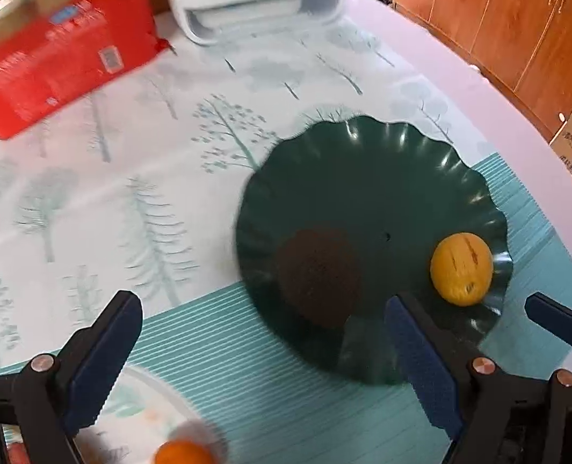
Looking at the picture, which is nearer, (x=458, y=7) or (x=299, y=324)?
(x=299, y=324)

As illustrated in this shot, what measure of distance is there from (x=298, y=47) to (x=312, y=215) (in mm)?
269

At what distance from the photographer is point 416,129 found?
0.992 feet

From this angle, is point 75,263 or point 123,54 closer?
point 75,263

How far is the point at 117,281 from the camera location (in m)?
0.26

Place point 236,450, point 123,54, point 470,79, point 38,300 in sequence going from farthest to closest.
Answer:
point 470,79, point 123,54, point 38,300, point 236,450

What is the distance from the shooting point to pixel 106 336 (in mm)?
82

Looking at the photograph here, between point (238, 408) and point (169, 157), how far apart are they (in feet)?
0.80

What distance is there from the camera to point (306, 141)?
0.29 m

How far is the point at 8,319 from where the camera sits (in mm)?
231

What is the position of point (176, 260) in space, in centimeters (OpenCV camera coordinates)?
(-9.2, 2.5, 26.8)

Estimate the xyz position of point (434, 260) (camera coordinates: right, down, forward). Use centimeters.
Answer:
(11.5, 2.4, 23.6)

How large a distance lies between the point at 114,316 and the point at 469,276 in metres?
0.22

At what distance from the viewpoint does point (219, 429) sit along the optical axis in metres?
0.21

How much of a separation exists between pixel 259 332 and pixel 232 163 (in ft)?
0.53

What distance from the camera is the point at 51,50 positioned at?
0.898 feet

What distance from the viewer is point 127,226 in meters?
0.28

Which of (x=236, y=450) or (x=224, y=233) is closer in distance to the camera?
(x=236, y=450)

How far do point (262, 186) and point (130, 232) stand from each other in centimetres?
12.9

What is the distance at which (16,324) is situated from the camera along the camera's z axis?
0.757 feet

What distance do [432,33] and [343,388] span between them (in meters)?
2.14

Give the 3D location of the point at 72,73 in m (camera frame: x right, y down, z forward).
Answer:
(-0.272, -0.201, 0.322)

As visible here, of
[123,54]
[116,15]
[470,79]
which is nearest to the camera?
[116,15]
